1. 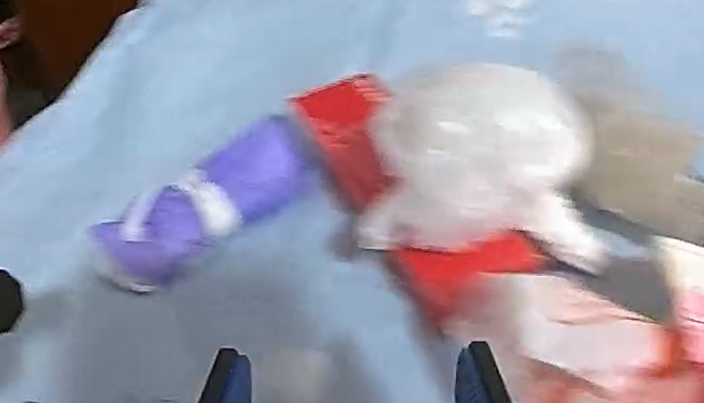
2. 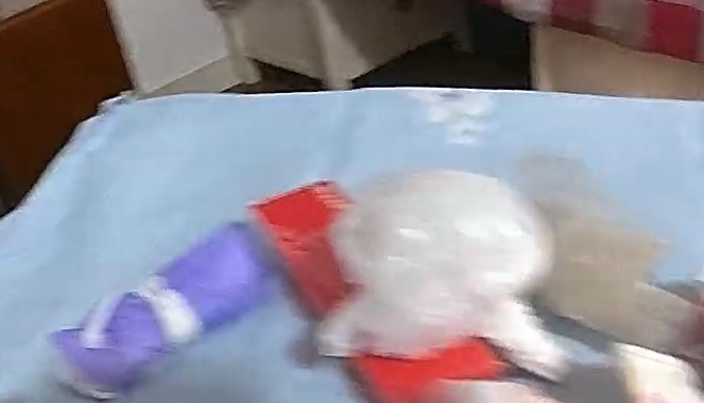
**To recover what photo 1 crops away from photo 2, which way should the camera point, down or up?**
Up.

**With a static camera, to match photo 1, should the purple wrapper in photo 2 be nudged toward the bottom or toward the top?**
Toward the top.

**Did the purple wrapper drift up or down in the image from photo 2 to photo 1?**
Up.

